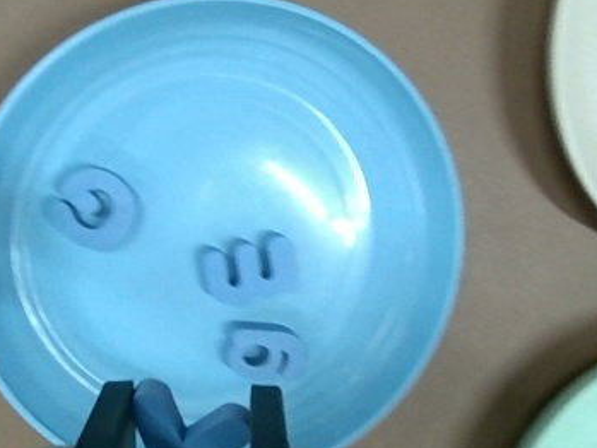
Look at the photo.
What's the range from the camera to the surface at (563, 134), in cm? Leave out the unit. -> 29.2
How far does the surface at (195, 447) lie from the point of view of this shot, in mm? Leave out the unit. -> 148
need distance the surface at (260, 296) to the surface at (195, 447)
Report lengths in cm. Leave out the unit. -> 13.3
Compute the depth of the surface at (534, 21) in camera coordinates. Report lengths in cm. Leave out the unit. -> 29.8
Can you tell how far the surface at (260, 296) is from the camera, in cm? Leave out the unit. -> 27.9
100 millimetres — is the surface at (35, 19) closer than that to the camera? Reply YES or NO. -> NO
